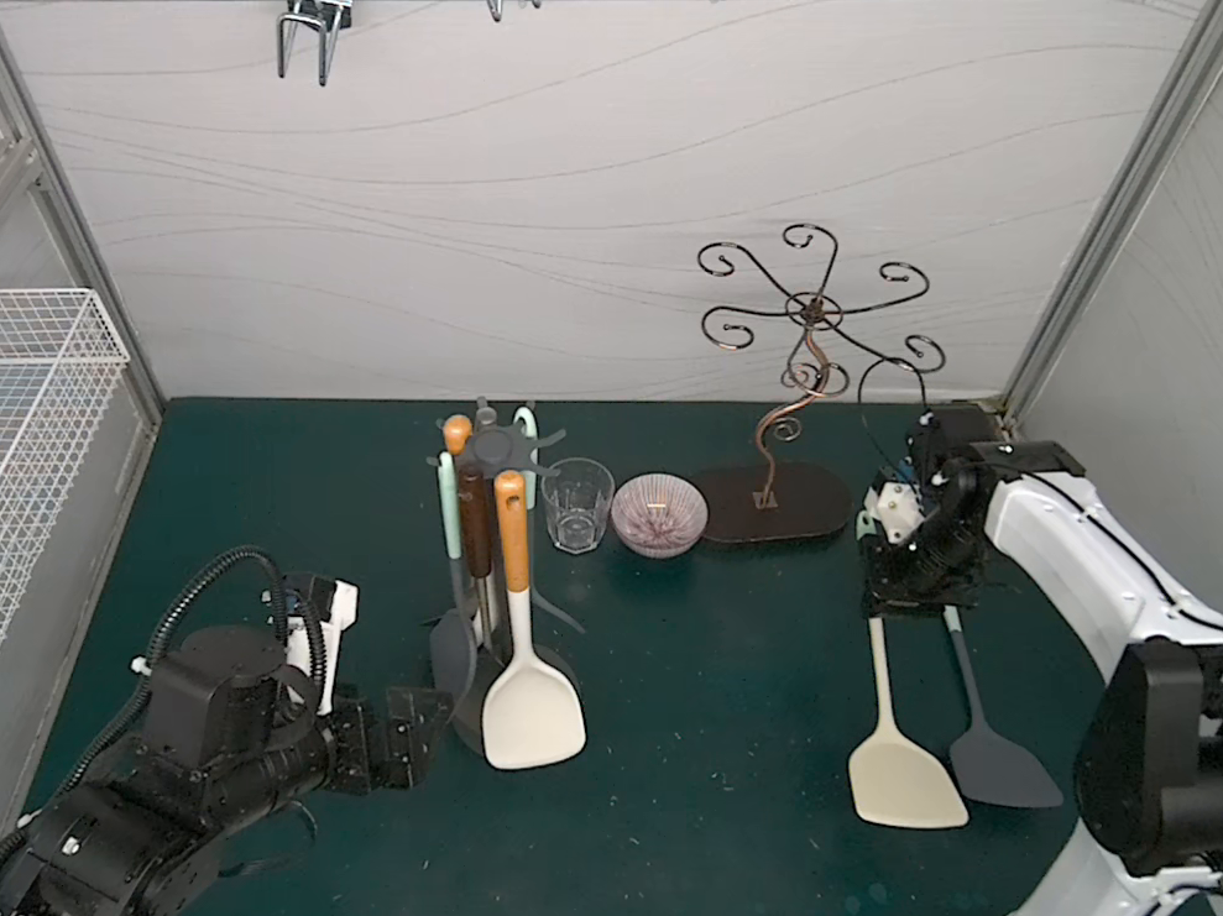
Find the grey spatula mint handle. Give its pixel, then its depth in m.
(978, 753), 0.922 m
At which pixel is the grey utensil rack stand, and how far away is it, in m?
(498, 449), 0.648 m
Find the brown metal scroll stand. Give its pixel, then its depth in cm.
(766, 501), 111.1 cm
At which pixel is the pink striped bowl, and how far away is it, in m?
(659, 514), 1.101 m
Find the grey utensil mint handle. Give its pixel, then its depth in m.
(453, 631), 0.885 m
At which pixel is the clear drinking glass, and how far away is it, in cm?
(575, 490), 108.5 cm
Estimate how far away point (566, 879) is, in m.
0.85
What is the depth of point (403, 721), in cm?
60.5
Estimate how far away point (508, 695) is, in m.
0.80
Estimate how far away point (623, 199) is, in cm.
102.5
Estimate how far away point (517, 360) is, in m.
1.20
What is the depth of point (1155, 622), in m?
0.51
